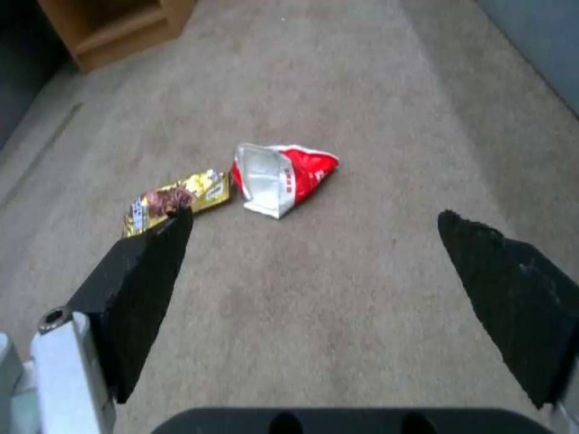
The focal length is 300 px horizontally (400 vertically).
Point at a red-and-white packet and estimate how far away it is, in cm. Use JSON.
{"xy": [284, 178], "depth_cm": 41.5}
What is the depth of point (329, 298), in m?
0.34
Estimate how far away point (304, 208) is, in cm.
42.6
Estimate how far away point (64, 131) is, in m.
0.85
